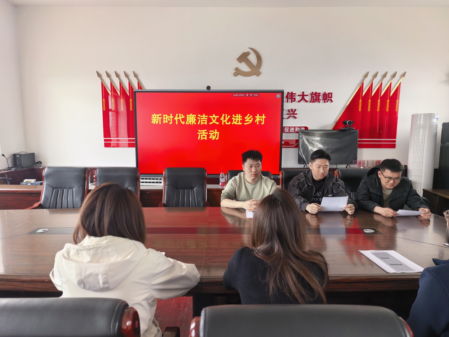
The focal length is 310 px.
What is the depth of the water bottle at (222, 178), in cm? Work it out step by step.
Opposite edges: (222, 170), (221, 188)
Physical span: about 21.6 cm
Apparent span = sqrt((222 - 221)^2 + (188 - 170)^2) = 18 px
Depth = focal length * physical span / apparent span = 310 * 21.6 / 18 = 372.0 cm
